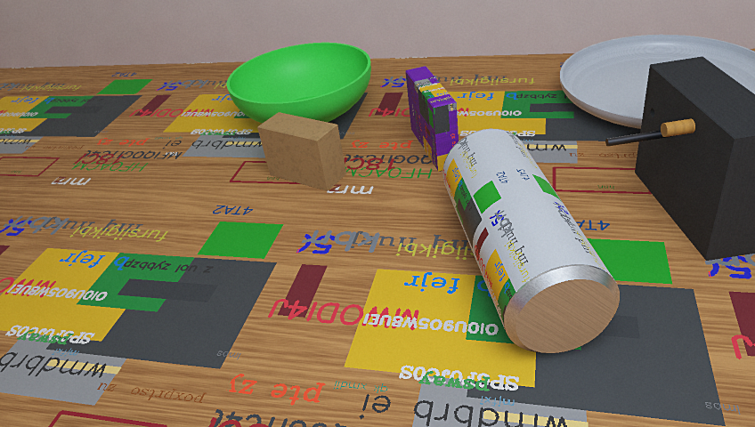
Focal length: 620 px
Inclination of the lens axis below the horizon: 36 deg
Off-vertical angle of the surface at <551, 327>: 0 deg
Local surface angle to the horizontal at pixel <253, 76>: 68 deg
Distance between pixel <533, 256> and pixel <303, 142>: 19.5 cm
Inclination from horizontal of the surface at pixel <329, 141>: 90 deg
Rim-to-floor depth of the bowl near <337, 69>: 3.7 cm
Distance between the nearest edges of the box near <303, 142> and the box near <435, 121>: 6.0 cm
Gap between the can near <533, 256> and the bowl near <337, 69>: 12.7 cm
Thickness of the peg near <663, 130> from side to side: 0.7 cm
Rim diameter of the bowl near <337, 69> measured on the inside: 11.3 cm
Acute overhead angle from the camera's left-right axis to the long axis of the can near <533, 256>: 82 deg
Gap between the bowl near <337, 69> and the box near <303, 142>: 1.5 cm
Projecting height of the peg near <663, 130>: 1.4 cm
